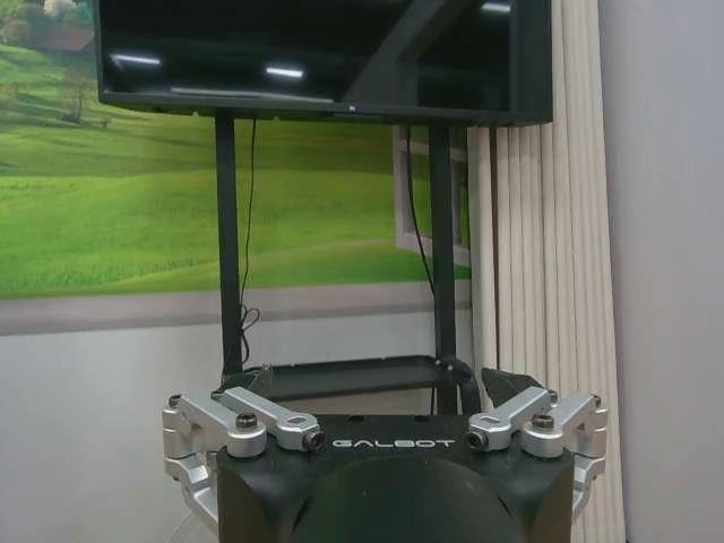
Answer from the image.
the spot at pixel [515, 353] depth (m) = 1.100
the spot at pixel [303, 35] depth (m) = 0.876
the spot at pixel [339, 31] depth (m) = 0.892
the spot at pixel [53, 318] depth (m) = 1.034
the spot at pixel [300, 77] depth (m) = 0.880
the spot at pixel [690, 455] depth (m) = 0.986
